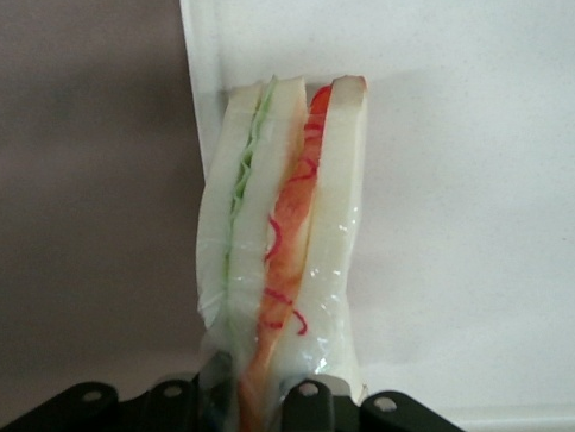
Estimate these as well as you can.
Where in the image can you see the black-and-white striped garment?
not in view

Give the pixel coordinates of a sandwich.
(286, 221)

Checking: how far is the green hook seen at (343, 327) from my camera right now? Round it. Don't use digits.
no green hook in this image

